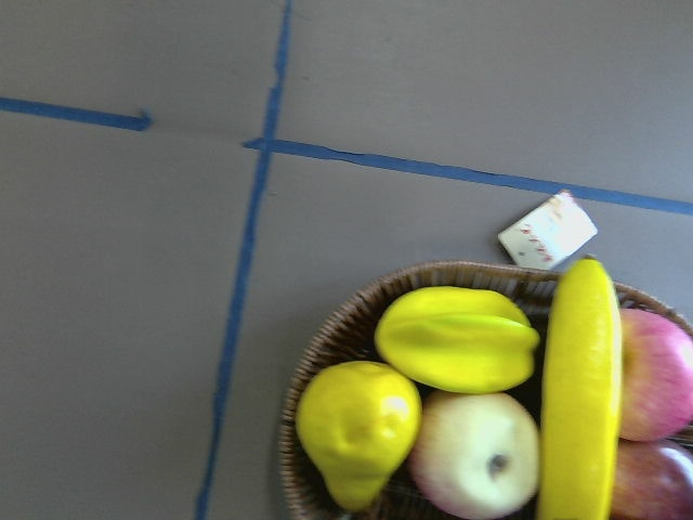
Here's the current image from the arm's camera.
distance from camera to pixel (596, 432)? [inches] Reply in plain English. From the viewpoint of this photo, pixel (596, 432) is 10.5 inches away.
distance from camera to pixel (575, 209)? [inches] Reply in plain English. From the viewpoint of this photo, pixel (575, 209) is 15.5 inches away.
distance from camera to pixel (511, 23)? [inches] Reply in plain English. From the viewpoint of this photo, pixel (511, 23) is 16.2 inches away.
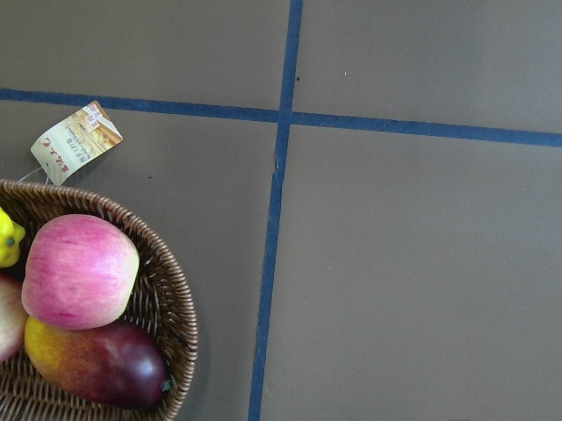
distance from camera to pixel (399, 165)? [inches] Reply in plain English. From the viewpoint of this photo, pixel (399, 165) is 12.9 inches away.
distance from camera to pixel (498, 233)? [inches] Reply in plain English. From the viewpoint of this photo, pixel (498, 233) is 12.7 inches away.
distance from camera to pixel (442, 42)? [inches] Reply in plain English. From the viewpoint of this photo, pixel (442, 42) is 12.5 inches away.
